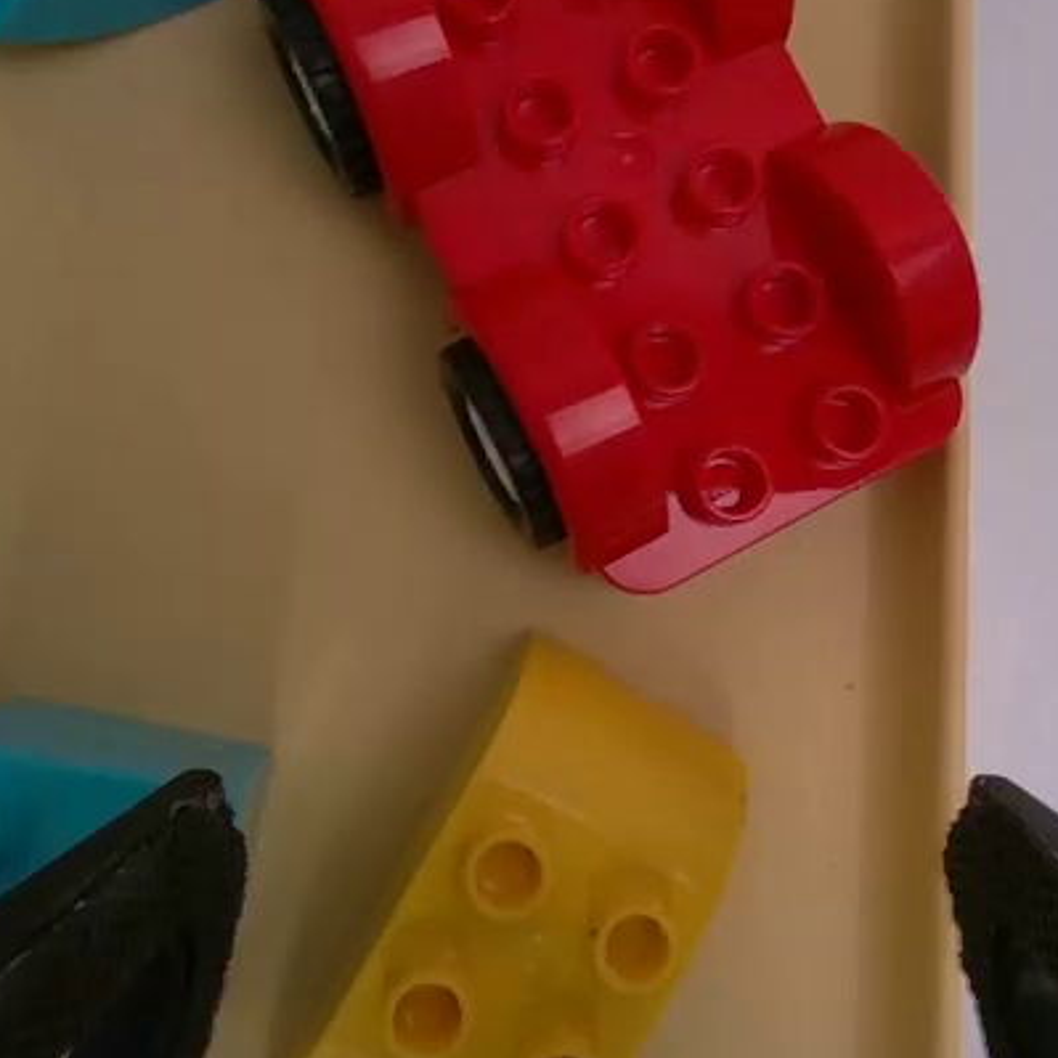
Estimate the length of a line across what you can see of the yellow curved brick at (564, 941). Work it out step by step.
Actual size ≈ 3.3 cm
Endpoints: (414, 856), (670, 1001)
Size in the image = √((670 − 414)² + (1001 − 856)²) = 294 px
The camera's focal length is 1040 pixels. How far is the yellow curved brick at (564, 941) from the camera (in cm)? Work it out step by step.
Depth = focal length × actual size ÷ size in the image = 1040 × 3.3 ÷ 294 = 11.7 cm
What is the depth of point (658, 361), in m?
0.12
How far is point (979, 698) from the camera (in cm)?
14.6
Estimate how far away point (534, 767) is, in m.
0.12
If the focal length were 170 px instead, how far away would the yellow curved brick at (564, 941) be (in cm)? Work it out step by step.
Depth = focal length × actual size ÷ size in the image = 170 × 3.3 ÷ 294 = 1.9 cm
